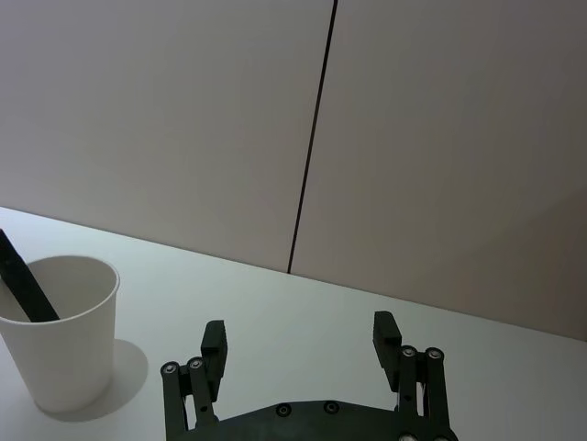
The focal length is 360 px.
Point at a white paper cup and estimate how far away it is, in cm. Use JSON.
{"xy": [61, 357], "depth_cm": 26.7}
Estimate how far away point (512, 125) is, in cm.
38.1
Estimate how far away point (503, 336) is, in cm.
47.1
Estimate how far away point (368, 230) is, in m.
0.476
